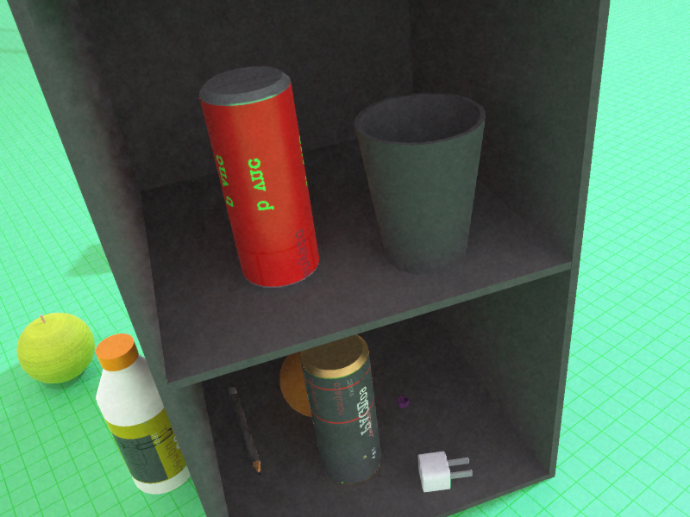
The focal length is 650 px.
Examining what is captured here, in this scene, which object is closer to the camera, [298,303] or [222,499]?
[298,303]

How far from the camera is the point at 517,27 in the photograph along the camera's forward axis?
406 mm

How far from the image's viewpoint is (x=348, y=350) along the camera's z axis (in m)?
0.50

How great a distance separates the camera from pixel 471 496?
532 millimetres

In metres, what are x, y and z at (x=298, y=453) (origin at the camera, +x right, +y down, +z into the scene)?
(-0.042, 0.177, 0.588)

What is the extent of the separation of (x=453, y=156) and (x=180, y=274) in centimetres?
20.9

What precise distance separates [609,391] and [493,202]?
0.825ft

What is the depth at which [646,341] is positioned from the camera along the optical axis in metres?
0.66

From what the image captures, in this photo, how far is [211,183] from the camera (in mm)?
568

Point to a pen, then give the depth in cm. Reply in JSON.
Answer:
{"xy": [245, 429], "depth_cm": 60.8}

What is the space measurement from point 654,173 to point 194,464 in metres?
0.80

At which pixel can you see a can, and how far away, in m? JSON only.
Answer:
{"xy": [262, 173], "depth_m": 0.377}

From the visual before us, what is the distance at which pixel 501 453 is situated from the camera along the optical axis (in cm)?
56.4

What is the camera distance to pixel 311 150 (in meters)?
0.60

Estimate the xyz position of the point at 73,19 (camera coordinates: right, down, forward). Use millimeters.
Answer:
(-172, -152, 412)

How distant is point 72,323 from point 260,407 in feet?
0.74

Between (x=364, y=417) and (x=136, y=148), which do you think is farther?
(x=136, y=148)

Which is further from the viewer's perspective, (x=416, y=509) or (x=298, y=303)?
(x=416, y=509)

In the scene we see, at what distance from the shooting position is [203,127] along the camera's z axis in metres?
0.56

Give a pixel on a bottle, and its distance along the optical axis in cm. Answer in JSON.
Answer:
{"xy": [138, 417], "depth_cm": 52.2}
